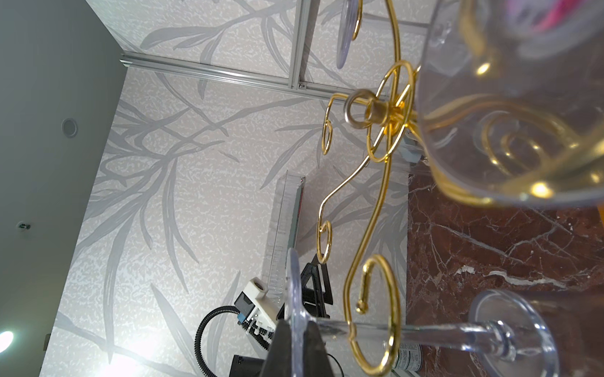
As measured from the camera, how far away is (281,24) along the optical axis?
624mm

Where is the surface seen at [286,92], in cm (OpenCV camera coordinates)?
(-5.8, -30.7, 83.4)

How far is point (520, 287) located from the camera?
38.0 cm

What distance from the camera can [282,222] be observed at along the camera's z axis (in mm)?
744

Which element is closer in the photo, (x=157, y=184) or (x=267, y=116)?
(x=157, y=184)

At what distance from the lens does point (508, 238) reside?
0.411 metres

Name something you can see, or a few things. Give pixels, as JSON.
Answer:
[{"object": "wine glass", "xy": [436, 332]}]

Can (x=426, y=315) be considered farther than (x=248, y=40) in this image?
No

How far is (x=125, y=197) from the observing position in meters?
0.706

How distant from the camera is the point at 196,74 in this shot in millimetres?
794

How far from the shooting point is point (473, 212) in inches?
19.26

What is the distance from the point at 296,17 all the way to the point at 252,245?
0.574 metres

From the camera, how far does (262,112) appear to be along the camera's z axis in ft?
2.666

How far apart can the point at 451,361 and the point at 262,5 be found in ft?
2.744

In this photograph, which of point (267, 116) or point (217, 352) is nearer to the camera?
point (217, 352)

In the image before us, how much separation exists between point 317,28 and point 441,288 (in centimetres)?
65.3

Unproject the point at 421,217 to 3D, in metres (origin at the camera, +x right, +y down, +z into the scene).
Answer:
(0.315, 0.074, 0.660)

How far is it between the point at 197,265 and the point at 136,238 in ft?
0.627
